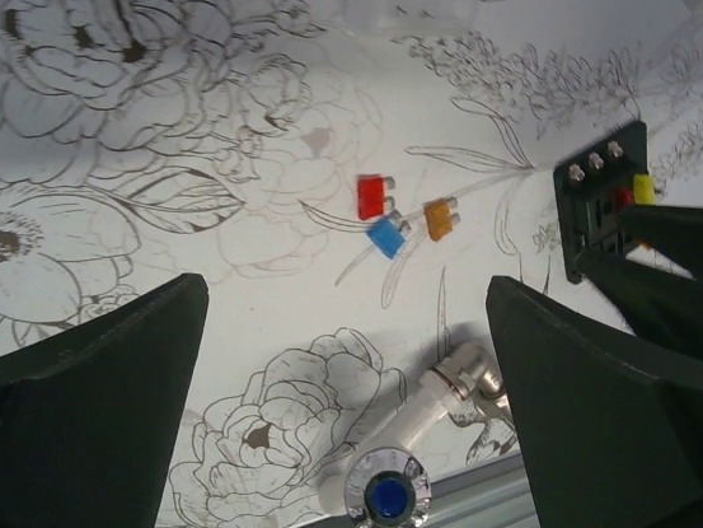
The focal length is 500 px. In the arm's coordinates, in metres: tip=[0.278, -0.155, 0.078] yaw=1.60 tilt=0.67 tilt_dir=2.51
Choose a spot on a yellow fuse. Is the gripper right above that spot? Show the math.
Yellow fuse: at (440, 219)
Spot straight below the gripper: (260, 209)
Gap right in the picture ≈ 0.091 m
Gap up in the picture ≈ -0.019 m
Picture right, in the arm's axes = (cos(yaw), sin(yaw)) = (cos(1.60), sin(1.60)) = (-0.029, 1.000)
Picture up, in the arm's axes = (-sin(yaw), cos(yaw)) = (-1.000, -0.029)
Move = gap right * picture right + gap up * picture up = 0.091 * (-0.029, 1.000) + (-0.019) * (-1.000, -0.029) = (0.016, 0.092) m
New position = tip + move = (0.278, -0.155) + (0.016, 0.092) = (0.294, -0.063) m
Length of the move = sqrt(0.016^2 + 0.092^2) = 0.093 m
Lined up (within 0.02 m)? 0.093 >= 0.02, so no
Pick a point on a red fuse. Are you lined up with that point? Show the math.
Red fuse: at (371, 187)
Spot straight below the gripper: (260, 209)
Gap right in the picture ≈ 0.052 m
Gap up in the picture ≈ 0.003 m
Picture right, in the arm's axes = (cos(yaw), sin(yaw)) = (cos(1.60), sin(1.60)) = (-0.029, 1.000)
Picture up, in the arm's axes = (-sin(yaw), cos(yaw)) = (-1.000, -0.029)
Move = gap right * picture right + gap up * picture up = 0.052 * (-0.029, 1.000) + 0.003 * (-1.000, -0.029) = (-0.005, 0.052) m
New position = tip + move = (0.278, -0.155) + (-0.005, 0.052) = (0.273, -0.103) m
Length of the move = sqrt((-0.005)^2 + 0.052^2) = 0.052 m
Lined up (within 0.02 m)? 0.052 >= 0.02, so no
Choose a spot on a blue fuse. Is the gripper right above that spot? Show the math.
Blue fuse: at (385, 236)
Spot straight below the gripper: (260, 209)
Gap right in the picture ≈ 0.060 m
Gap up in the picture ≈ -0.023 m
Picture right, in the arm's axes = (cos(yaw), sin(yaw)) = (cos(1.60), sin(1.60)) = (-0.029, 1.000)
Picture up, in the arm's axes = (-sin(yaw), cos(yaw)) = (-1.000, -0.029)
Move = gap right * picture right + gap up * picture up = 0.060 * (-0.029, 1.000) + (-0.023) * (-1.000, -0.029) = (0.021, 0.061) m
New position = tip + move = (0.278, -0.155) + (0.021, 0.061) = (0.299, -0.094) m
Length of the move = sqrt(0.021^2 + 0.061^2) = 0.065 m
Lined up (within 0.02 m)? 0.065 >= 0.02, so no
